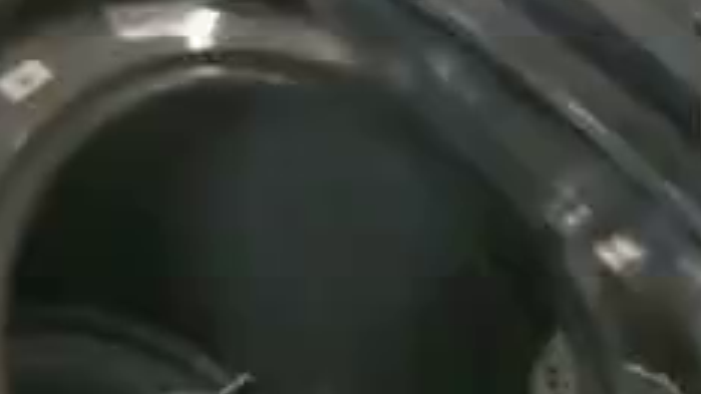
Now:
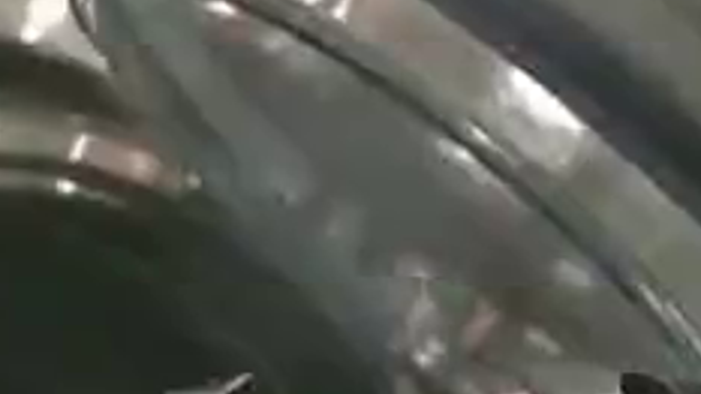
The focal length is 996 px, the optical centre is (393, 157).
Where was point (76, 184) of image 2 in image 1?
[282, 78]
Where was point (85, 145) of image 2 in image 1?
[289, 43]
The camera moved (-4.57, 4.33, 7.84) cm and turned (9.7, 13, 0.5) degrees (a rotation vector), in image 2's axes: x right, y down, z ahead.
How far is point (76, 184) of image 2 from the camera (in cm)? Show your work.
Same point in image 1: (282, 78)
Lens distortion: small
Corrected for the turn = (282, 78) rotated by (-9.7, -13, -0.5) degrees = (42, 250)
Disparity in y = 250 − 184 = 66 px
Pixels from centre = 250 − 157 = 93 px
Depth = (focal length × move down − pixels from centre × move ahead) ÷ disparity = (996 × 4.33 − 93 × 7.84) ÷ 66 = (4312.68 − 729.12) ÷ 66 = 3583.56 ÷ 66 = 54.3 cm
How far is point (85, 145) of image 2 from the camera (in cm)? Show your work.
Same point in image 1: (289, 43)
Lens distortion: small
Corrected for the turn = (289, 43) rotated by (-9.7, -13, -0.5) degrees = (51, 213)
Disparity in y = 213 − 145 = 68 px
Pixels from centre = 213 − 157 = 56 px
Depth = (focal length × move down − pixels from centre × move ahead) ÷ disparity = (996 × 4.33 − 56 × 7.84) ÷ 68 = (4312.68 − 439.04) ÷ 68 = 3873.64 ÷ 68 = 57.0 cm
